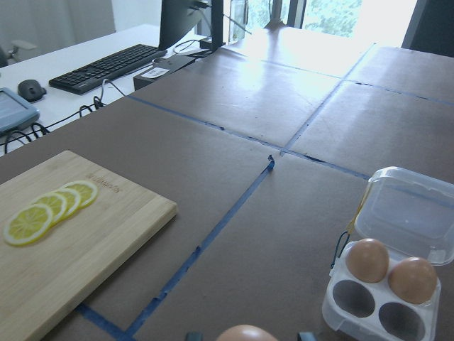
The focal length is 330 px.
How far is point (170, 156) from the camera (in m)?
0.58
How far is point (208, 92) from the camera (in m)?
0.80
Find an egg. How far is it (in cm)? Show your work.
Location: (367, 257)
Endpoints: (367, 238), (367, 282)
Apparent size = 282 - 238 = 44 px
Physical size: about 4.7 cm
Distance = focal length * physical size / apparent size = 330 * 4.7 / 44 = 35.2 cm
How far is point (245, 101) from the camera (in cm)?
76.7
